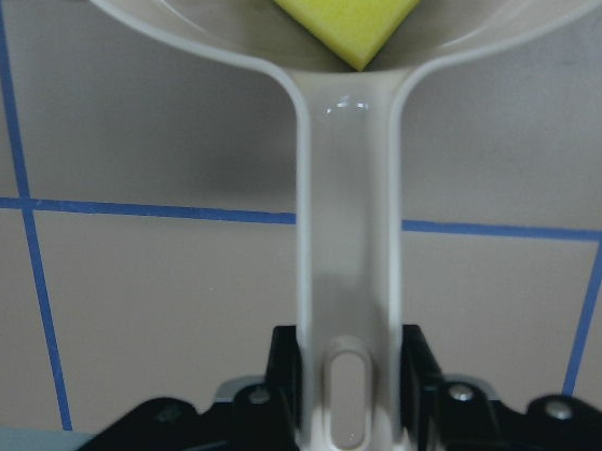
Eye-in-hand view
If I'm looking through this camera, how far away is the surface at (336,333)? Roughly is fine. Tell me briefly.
Close to 14 centimetres.
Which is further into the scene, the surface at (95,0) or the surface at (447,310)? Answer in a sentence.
The surface at (447,310) is the farther one.
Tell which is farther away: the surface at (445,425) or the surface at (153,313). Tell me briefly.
the surface at (153,313)
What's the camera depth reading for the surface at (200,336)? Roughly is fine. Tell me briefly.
Roughly 46 centimetres.
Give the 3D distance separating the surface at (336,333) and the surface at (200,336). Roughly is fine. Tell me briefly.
Best guess: 34 centimetres.
